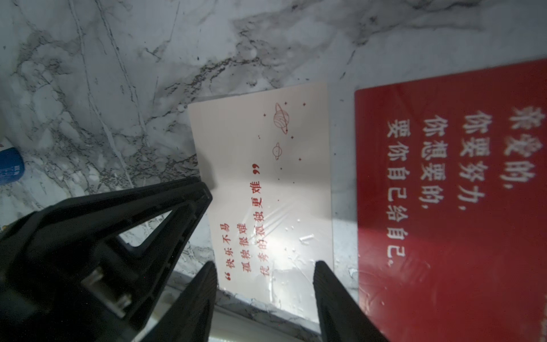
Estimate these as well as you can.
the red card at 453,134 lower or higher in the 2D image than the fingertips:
higher
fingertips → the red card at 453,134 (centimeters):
11
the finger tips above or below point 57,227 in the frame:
below
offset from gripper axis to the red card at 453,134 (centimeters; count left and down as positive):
(-9, -6)
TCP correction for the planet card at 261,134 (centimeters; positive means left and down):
(0, -5)
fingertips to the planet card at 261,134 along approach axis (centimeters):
6
